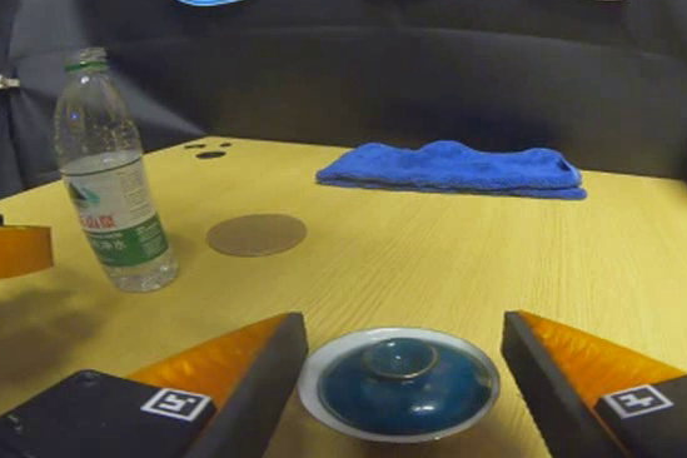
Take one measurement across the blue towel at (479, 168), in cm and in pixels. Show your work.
Real size ≈ 36.0 cm
Edge pixels: (334, 160), (581, 174)
Size in pixels = √((581 - 334)² + (174 - 160)²) = 247 px
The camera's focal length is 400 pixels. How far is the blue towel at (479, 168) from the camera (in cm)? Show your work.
Distance from the camera = focal length × real size / size in pixels = 400 × 36.0 / 247 = 58.3 cm
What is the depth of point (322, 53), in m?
0.648
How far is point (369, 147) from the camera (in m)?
0.677
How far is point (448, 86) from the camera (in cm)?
61.9
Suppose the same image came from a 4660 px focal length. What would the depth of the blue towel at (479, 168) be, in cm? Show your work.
Distance from the camera = focal length × real size / size in pixels = 4660 × 36.0 / 247 = 679.2 cm
